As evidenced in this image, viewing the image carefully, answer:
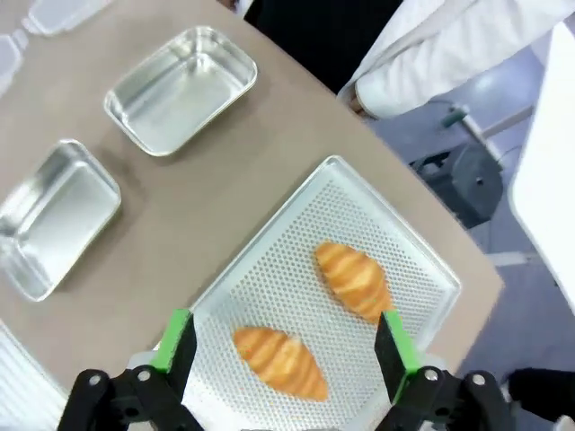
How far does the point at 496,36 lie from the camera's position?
32.7cm

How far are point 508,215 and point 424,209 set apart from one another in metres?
1.645

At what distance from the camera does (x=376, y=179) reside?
1.558ft

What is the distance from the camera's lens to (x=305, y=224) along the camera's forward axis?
17.29 inches

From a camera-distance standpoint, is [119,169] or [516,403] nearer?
[119,169]

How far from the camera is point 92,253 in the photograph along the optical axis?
371 millimetres

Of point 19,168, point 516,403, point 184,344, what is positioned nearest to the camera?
point 184,344

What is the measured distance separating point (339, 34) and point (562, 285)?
2.390 feet

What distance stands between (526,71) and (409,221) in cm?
273.0

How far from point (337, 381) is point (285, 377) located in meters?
0.101

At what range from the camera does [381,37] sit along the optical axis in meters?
0.429

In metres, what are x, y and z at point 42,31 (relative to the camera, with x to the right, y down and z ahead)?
(-0.429, -0.333, 0.375)

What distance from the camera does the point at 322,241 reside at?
441mm

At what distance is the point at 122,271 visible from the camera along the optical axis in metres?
0.378

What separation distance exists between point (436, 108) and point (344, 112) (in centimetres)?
148.9

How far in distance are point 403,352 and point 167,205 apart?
1.199ft

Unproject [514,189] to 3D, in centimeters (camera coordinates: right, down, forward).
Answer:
(46.7, -6.9, 55.8)

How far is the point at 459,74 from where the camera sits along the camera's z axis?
419 mm

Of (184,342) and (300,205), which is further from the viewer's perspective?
(300,205)

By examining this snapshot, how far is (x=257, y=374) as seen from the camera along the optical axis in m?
0.370

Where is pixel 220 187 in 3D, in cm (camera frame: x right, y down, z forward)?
(-8.9, -4.7, 42.1)

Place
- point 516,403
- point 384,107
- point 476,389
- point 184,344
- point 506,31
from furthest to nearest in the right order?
point 516,403, point 384,107, point 506,31, point 184,344, point 476,389
